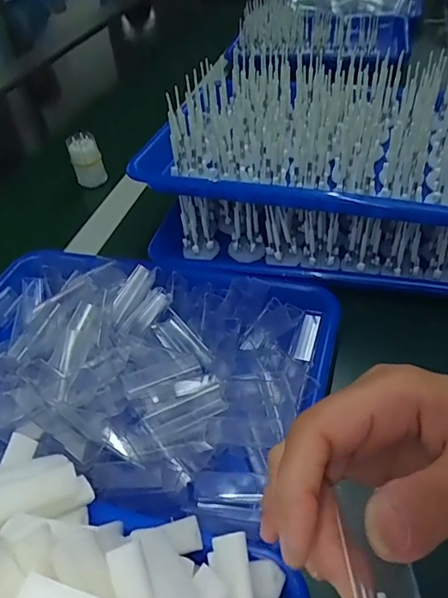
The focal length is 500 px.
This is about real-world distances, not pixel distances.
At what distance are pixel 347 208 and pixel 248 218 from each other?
116 millimetres

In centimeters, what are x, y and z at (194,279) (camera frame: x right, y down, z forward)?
(-2.8, -1.8, 47.7)

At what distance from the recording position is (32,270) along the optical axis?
1.705 feet

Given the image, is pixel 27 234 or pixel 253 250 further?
pixel 27 234

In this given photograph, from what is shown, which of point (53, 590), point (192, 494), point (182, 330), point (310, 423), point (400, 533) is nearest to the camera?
point (400, 533)

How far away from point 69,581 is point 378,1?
4.077 ft

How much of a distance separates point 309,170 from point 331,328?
0.486 feet

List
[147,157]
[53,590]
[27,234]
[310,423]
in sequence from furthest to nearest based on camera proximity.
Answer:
[27,234] > [147,157] > [53,590] > [310,423]

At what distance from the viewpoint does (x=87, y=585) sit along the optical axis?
223mm

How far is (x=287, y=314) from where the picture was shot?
0.430 meters

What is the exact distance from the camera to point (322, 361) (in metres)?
0.397

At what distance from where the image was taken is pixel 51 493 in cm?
28.0

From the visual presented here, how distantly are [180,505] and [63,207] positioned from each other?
1936 mm

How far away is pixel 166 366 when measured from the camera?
387mm

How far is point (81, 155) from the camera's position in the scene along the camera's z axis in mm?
661

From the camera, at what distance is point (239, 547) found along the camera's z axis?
0.268 metres

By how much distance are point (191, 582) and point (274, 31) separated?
992 millimetres

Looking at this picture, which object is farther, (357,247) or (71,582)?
(357,247)

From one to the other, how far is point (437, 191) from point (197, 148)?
23.7cm

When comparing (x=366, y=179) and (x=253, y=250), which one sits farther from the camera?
(x=253, y=250)

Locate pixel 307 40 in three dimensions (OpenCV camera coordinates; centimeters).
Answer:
(15.6, -48.0, 94.0)

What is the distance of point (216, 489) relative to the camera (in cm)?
33.6

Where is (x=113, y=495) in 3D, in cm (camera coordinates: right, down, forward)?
(-7.2, 12.8, 33.0)
